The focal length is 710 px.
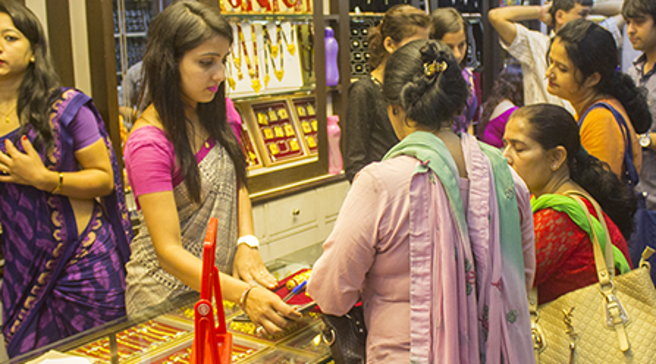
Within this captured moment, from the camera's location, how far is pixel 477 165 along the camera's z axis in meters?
1.47

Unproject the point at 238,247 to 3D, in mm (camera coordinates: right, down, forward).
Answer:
(-267, 195, 2119)

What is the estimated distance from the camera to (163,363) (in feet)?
5.30

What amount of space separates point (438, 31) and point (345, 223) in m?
2.06

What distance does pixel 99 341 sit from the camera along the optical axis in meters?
1.73

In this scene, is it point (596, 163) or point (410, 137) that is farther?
point (596, 163)

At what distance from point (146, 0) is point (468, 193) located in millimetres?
2426

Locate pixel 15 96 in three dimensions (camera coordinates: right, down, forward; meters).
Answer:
(-1.05, -0.29, 2.41)

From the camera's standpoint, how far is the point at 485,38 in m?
6.62

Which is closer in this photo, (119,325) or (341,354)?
(341,354)

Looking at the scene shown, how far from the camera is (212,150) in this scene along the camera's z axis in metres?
2.08

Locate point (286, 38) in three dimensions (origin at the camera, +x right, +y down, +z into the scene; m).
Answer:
(-0.25, -0.87, 4.34)

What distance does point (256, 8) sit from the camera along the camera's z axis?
411 centimetres

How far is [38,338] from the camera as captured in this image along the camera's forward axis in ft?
7.80

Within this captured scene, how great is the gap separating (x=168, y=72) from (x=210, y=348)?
0.78 meters

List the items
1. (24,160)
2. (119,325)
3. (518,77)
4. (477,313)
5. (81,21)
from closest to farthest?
(477,313) → (119,325) → (24,160) → (81,21) → (518,77)

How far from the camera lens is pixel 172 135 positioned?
6.39ft

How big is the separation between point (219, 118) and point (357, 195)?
843 millimetres

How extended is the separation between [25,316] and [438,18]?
2.13 metres

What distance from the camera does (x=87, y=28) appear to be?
10.5 feet

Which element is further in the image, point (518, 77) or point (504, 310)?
point (518, 77)

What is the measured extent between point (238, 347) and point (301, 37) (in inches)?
118

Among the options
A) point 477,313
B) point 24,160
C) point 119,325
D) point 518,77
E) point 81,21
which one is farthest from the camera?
point 518,77
